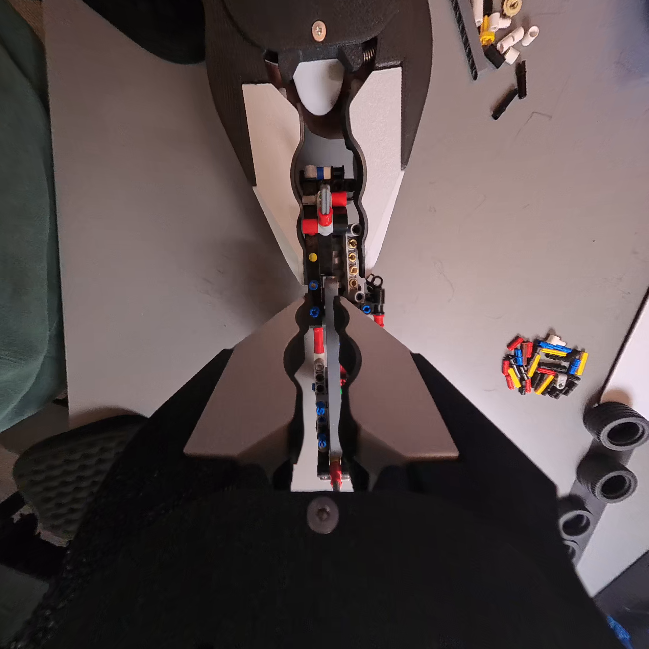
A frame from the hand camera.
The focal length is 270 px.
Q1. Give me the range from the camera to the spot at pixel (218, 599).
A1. 1.6 inches.

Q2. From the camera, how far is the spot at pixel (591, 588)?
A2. 13.5 inches.

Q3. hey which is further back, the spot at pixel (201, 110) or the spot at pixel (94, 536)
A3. The spot at pixel (201, 110).

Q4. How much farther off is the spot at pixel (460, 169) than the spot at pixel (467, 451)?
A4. 6.6 inches.

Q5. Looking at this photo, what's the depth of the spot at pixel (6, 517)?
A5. 20.8 inches.

